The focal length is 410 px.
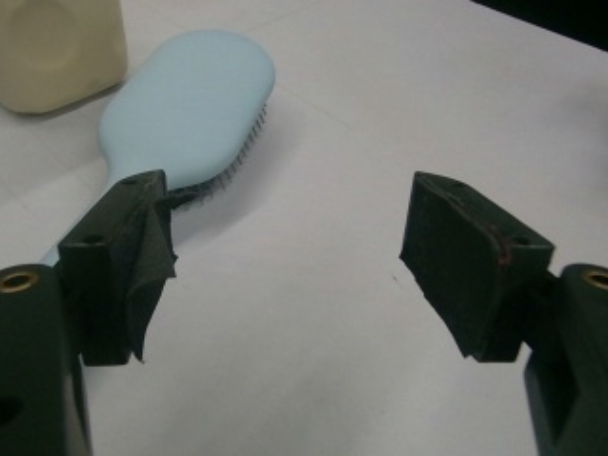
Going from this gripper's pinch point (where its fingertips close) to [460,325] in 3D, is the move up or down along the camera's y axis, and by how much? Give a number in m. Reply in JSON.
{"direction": "down", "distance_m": 0.026}

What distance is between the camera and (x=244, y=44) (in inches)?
9.02

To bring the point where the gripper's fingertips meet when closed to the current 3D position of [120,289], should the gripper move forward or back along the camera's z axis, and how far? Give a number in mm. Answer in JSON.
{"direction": "back", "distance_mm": 32}

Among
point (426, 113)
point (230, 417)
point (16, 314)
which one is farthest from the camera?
point (426, 113)

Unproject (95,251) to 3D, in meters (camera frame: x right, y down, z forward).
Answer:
(-0.037, 0.004, 0.070)

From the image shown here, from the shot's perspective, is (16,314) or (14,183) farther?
(14,183)

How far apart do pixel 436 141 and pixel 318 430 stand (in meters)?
0.198

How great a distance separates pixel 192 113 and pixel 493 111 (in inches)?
8.90

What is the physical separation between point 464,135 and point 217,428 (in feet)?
0.784

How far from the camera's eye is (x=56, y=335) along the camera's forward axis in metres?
0.058

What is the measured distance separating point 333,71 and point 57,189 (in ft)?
0.688

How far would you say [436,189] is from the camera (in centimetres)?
10.1

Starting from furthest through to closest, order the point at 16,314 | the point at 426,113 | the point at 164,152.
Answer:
the point at 426,113 → the point at 164,152 → the point at 16,314

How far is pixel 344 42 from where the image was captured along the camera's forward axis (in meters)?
0.342

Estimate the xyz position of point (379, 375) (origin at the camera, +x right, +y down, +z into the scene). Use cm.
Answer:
(3.0, 6.0, 17.1)

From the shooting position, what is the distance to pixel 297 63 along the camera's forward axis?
31.1 cm

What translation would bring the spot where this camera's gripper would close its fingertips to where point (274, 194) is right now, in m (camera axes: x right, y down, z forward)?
(-0.012, -0.013, 0.116)

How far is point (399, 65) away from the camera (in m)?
0.333

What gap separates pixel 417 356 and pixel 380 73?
223mm

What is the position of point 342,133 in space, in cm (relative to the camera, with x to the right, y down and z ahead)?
(2.4, -6.0, 26.7)

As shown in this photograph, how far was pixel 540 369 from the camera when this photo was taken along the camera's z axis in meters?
0.078

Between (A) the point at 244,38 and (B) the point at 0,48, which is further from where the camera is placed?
(A) the point at 244,38

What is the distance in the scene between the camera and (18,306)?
0.204 ft

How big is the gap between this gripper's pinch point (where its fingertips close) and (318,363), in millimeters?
87

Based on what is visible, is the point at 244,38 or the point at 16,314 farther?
the point at 244,38

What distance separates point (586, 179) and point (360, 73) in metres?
0.167

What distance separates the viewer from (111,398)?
0.146m
